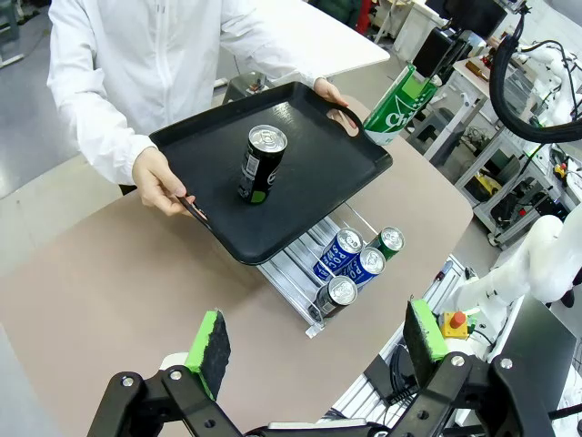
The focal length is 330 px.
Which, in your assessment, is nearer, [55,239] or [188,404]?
[188,404]

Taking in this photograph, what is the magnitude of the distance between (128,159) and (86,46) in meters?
0.260

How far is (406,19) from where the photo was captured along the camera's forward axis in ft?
10.481

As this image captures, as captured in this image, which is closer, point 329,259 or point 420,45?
point 329,259

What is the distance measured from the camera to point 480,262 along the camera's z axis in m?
2.154

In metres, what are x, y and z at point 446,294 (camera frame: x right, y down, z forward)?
(0.492, 0.228, 0.947)

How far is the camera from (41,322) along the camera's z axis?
0.464 meters

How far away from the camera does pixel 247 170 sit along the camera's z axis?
0.485 metres

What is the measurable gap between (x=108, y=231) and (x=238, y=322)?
1.045 ft

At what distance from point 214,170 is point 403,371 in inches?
26.22

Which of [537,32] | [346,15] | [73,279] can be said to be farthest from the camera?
[537,32]

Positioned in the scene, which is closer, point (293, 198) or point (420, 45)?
point (293, 198)

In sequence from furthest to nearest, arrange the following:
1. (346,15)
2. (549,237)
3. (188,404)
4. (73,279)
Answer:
(346,15) → (549,237) → (73,279) → (188,404)

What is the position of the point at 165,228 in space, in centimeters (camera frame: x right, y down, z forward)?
(-25.5, 1.3, 63.8)

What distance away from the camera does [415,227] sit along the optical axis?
83.8cm

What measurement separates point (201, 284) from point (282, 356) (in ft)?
0.667

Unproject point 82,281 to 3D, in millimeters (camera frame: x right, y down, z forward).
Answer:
(-394, 112, 530)

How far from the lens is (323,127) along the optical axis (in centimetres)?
68.9

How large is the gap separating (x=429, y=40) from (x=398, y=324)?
22.43 inches

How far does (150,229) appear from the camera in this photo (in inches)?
24.67

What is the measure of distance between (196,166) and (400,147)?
0.704 m

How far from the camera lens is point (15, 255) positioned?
1221mm

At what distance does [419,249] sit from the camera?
802mm
